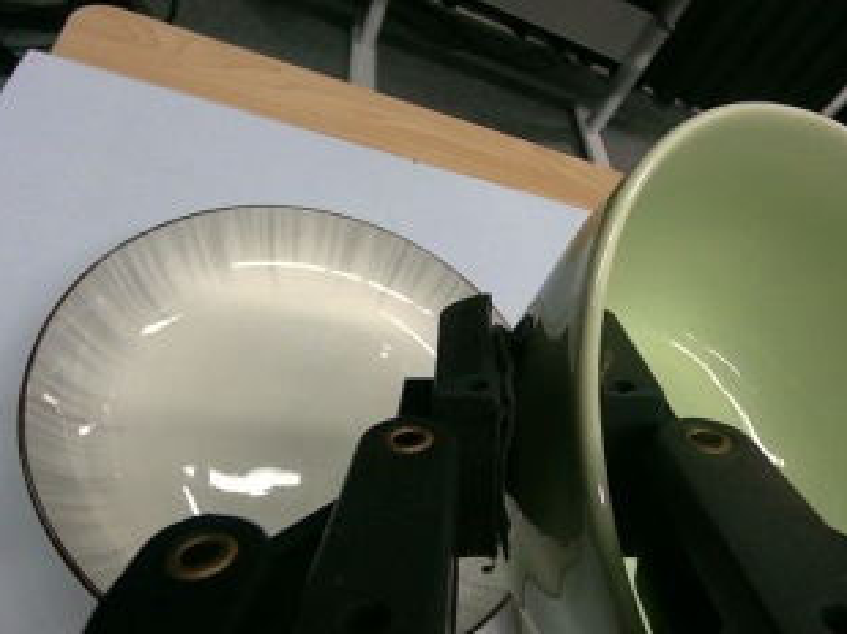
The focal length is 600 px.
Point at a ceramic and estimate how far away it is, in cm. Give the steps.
Position in the image: (236, 340)
Edges: (23, 445), (476, 290)
Size in the image = √((476 - 23)² + (445 - 290)²) = 479 px
Physical size ≈ 17.3 cm
Distance from the camera = focal length · physical size / size in the image = 600 · 17.3 / 479 = 21.7 cm
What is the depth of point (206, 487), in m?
0.196
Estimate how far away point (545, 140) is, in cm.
171.5
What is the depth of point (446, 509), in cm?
6.0
